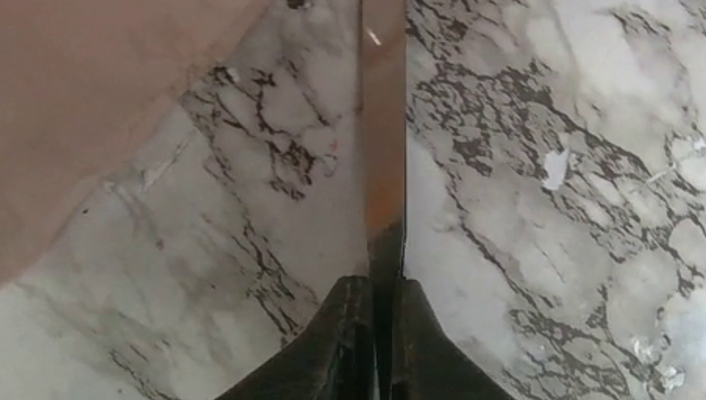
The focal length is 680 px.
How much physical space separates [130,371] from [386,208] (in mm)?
70

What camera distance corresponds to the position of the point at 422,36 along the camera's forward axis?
0.148 meters

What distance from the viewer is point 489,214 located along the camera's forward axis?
0.492 ft

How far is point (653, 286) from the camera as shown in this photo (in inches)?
5.82

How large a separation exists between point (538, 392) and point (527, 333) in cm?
1.4

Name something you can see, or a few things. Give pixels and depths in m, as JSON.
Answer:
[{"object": "thin flat metal strip", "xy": [383, 61], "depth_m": 0.149}]

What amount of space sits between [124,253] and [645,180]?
0.389 feet

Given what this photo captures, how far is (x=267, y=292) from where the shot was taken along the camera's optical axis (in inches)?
6.13

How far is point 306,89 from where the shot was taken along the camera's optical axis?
0.496 feet

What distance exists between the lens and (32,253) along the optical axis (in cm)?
16.0

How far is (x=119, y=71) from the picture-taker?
0.153 metres

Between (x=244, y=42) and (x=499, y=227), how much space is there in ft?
0.228

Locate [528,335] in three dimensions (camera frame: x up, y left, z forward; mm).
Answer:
(-31, -40, 151)

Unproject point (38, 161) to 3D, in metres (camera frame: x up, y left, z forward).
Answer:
(0.008, 0.070, 0.157)

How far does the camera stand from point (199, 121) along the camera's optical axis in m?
0.154
